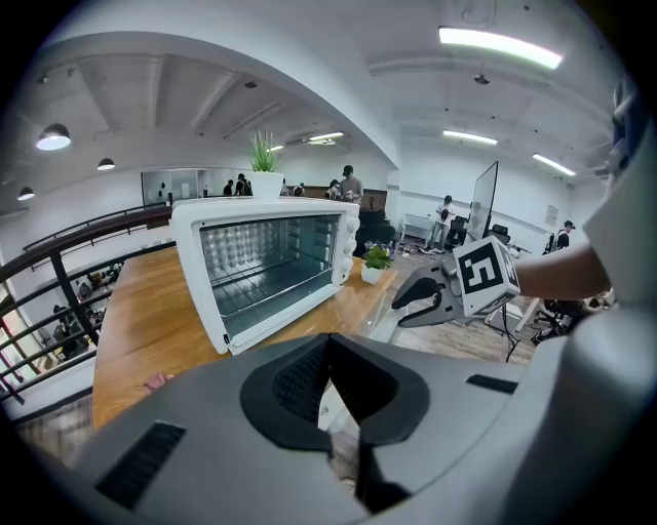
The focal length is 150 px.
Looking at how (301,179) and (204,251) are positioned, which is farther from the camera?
(301,179)

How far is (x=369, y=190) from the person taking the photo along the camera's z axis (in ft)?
14.991

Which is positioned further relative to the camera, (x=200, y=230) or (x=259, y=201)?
(x=259, y=201)

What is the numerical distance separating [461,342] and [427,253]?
2.749m

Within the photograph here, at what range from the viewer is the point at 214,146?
3633 millimetres

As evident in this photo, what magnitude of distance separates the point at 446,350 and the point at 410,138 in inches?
198.05

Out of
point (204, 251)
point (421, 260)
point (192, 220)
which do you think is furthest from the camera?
point (421, 260)

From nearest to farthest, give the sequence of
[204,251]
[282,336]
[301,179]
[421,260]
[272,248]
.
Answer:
[282,336] < [204,251] < [272,248] < [421,260] < [301,179]

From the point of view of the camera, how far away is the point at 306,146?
464.6 centimetres

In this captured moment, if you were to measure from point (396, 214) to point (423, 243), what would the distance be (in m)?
1.163

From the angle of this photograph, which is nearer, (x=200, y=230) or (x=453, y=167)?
(x=200, y=230)

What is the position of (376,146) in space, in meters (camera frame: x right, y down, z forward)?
(0.974, -2.261, 2.608)

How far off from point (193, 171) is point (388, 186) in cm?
624.7

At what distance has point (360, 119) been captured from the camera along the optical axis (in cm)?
189.2

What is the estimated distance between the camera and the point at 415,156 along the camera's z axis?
3.548m

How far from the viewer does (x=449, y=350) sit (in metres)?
1.028

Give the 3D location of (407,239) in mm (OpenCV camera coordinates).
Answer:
(2377, -596, 4305)

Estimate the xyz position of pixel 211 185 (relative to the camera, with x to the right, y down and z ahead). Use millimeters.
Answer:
(-3869, -2503, 4208)

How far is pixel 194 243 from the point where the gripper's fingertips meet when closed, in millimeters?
191

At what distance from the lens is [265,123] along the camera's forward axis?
10.825 ft

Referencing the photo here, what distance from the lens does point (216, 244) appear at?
378 mm

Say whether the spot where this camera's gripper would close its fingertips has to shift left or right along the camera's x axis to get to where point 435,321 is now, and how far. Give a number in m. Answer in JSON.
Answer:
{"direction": "right", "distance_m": 0.156}

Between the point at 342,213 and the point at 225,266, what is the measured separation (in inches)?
14.58

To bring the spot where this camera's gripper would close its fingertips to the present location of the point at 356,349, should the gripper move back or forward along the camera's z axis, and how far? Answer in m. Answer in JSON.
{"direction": "back", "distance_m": 0.030}

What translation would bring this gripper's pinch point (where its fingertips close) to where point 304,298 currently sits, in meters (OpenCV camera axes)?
(-0.068, 0.051, 0.288)

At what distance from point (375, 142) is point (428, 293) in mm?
3215

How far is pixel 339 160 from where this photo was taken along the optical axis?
14.674 ft
